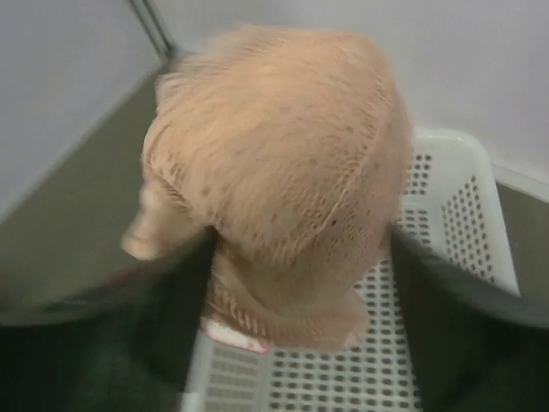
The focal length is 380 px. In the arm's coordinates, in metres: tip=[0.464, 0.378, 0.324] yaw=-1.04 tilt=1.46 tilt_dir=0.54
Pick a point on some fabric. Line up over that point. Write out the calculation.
Fabric: at (277, 144)
Spot straight below the gripper: (301, 233)
Error right in the image ~ -0.005 m
Error up in the image ~ 0.018 m
Image right, in the arm's axes = (cos(yaw), sin(yaw)) = (cos(-1.04), sin(-1.04)) = (0.506, -0.862)
Image up, in the arm's axes = (-sin(yaw), cos(yaw)) = (0.862, 0.506)
Move = error right * image right + error up * image up = -0.005 * (0.506, -0.862) + 0.018 * (0.862, 0.506) = (0.013, 0.013) m
Target = tip + move = (0.464, 0.378) + (0.013, 0.013) = (0.477, 0.391) m
Distance to move = sqrt(0.013**2 + 0.013**2) = 0.018 m
Lined up before the move (within 0.02 m)? 0.018 < 0.02, so yes
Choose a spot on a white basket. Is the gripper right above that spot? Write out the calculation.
White basket: at (451, 203)
Spot straight below the gripper: (301, 233)
Error right in the image ~ 0.142 m
Error up in the image ~ 0.155 m
Image right, in the arm's axes = (cos(yaw), sin(yaw)) = (cos(-1.04), sin(-1.04)) = (0.506, -0.862)
Image up, in the arm's axes = (-sin(yaw), cos(yaw)) = (0.862, 0.506)
Move = error right * image right + error up * image up = 0.142 * (0.506, -0.862) + 0.155 * (0.862, 0.506) = (0.205, -0.044) m
Target = tip + move = (0.464, 0.378) + (0.205, -0.044) = (0.669, 0.334) m
Distance to move = sqrt(0.205**2 + (-0.044)**2) = 0.210 m
Lined up (within 0.02 m)? 0.210 >= 0.02, so no
